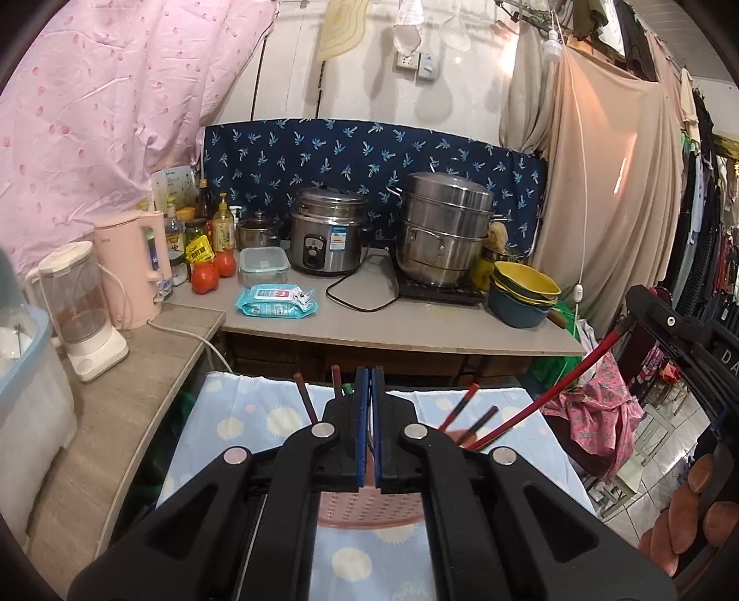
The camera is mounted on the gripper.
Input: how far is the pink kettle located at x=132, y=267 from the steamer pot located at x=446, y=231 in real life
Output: Just about 788 millimetres.
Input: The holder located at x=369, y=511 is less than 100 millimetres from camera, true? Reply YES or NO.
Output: NO.
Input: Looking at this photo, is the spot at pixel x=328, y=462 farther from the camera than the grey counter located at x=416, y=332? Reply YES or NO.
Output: NO.
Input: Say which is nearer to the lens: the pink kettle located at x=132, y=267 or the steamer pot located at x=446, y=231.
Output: Looks like the pink kettle.
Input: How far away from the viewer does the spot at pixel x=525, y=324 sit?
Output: I'd estimate 778 millimetres.
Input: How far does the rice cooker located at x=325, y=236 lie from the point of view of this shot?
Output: About 823 millimetres from the camera.
